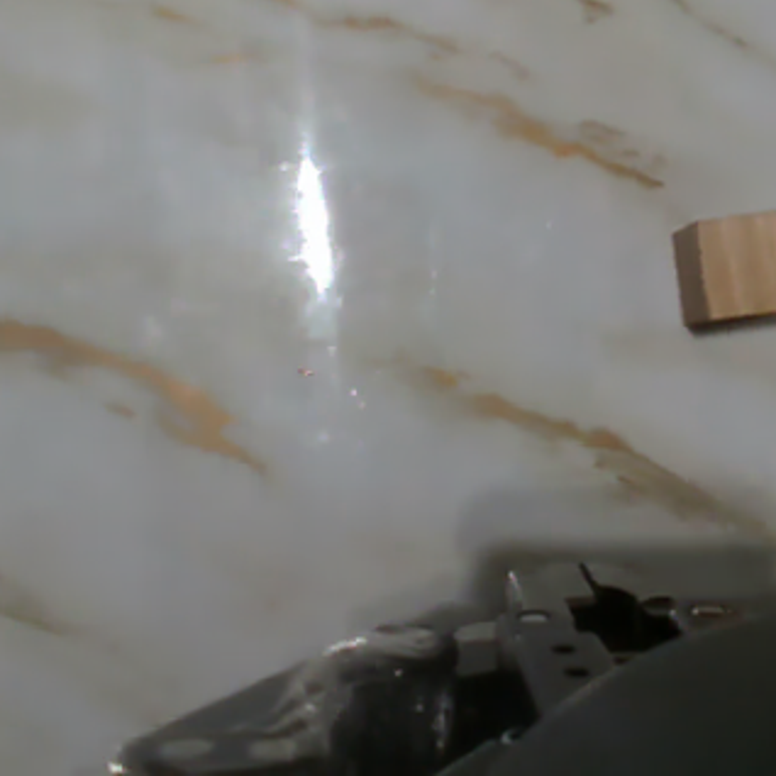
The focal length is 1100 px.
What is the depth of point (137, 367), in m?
0.36
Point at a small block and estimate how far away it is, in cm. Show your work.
Pixel: (735, 252)
Opposite edges: (731, 219), (746, 318)
Span in the image = √((746 - 731)² + (318 - 219)²) = 100 px
Physical span ≈ 3.0 cm
Distance = focal length · physical span / span in the image = 1100 · 3.0 / 100 = 33.0 cm
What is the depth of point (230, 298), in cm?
35.9
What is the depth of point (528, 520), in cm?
35.7
